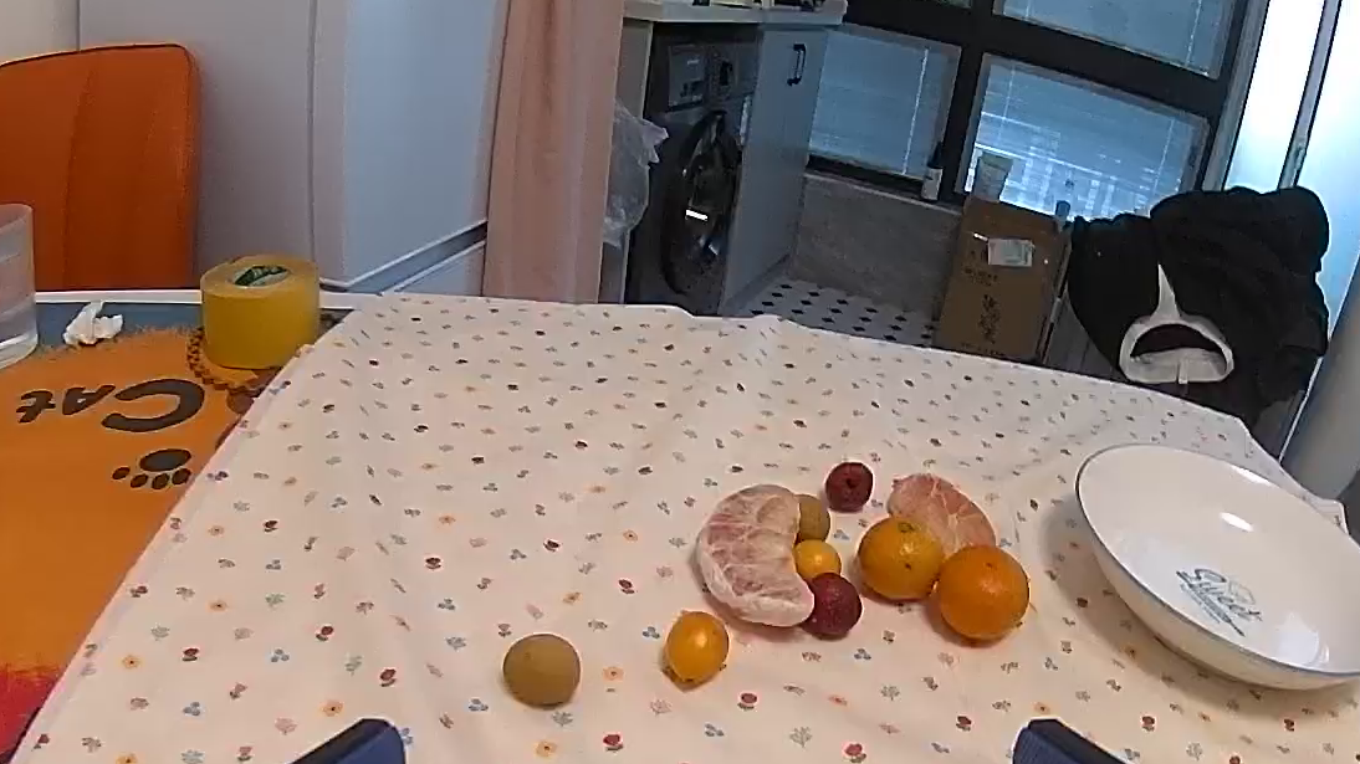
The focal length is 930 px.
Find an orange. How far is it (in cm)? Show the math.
Position in the image: (981, 589)
Edges: (952, 555), (1011, 629)
Size in the image = sqrt((1011 - 952)^2 + (629 - 555)^2) = 95 px
Real size: about 4.2 cm
Distance from the camera = focal length * real size / size in the image = 930 * 4.2 / 95 = 41.1 cm
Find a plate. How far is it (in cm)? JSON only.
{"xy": [1222, 560], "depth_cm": 47.6}
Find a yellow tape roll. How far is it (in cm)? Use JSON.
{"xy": [262, 303], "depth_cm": 50.6}
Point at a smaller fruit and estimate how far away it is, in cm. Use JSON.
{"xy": [698, 640], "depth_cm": 35.0}
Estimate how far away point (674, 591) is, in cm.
40.0
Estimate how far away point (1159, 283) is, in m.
1.23
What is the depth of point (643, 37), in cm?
154.6
